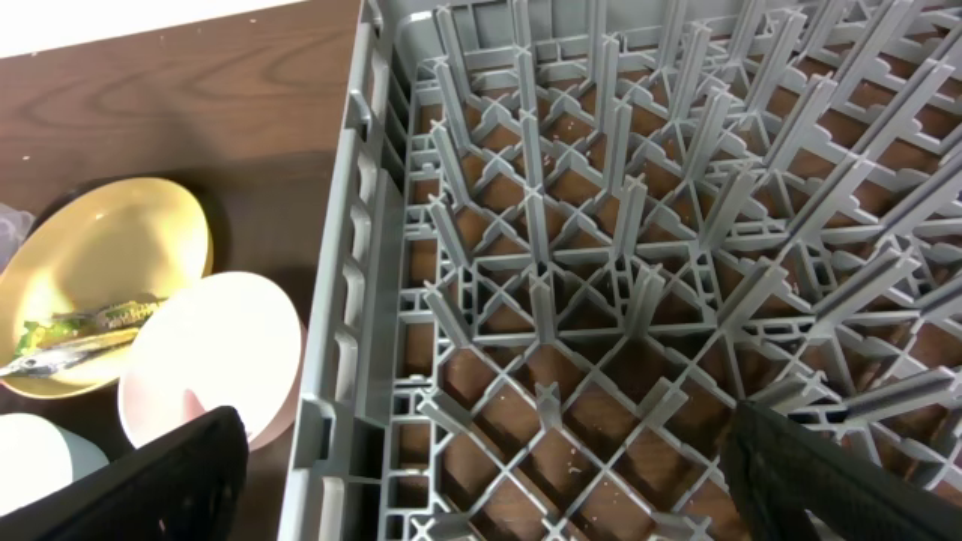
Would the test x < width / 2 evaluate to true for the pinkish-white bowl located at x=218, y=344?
yes
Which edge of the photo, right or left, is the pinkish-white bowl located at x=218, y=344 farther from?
right
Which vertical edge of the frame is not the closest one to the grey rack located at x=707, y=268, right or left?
left
